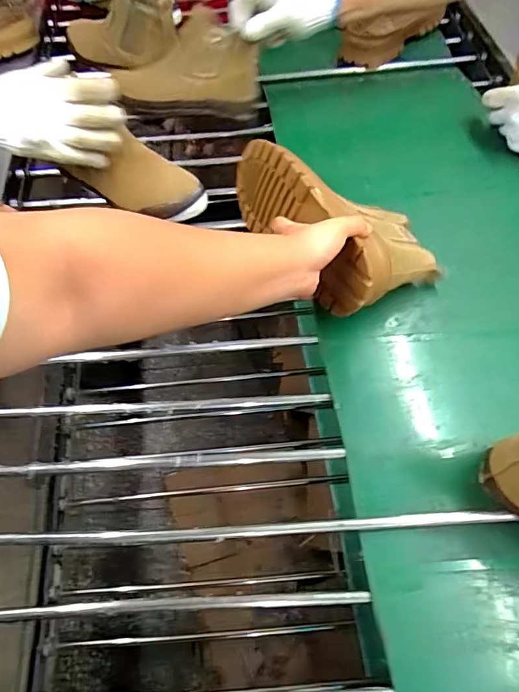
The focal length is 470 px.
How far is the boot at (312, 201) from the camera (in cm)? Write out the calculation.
Opposite edges: (250, 141), (391, 291)
Real size ≈ 25.7 cm
Apparent size = √((391 − 250)² + (291 − 141)²) = 206 px
Depth = focal length × real size / apparent size = 470 × 25.7 / 206 = 58.6 cm
